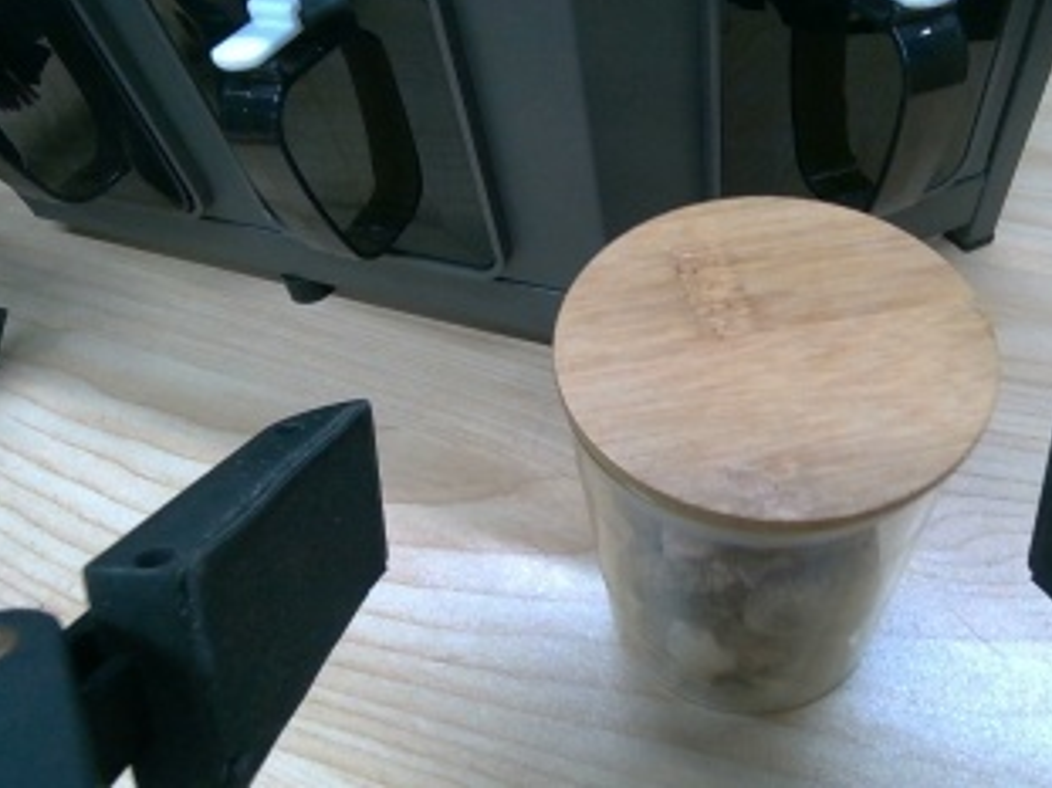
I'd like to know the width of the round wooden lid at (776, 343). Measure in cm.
6.5

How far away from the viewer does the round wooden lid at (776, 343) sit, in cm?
11.3

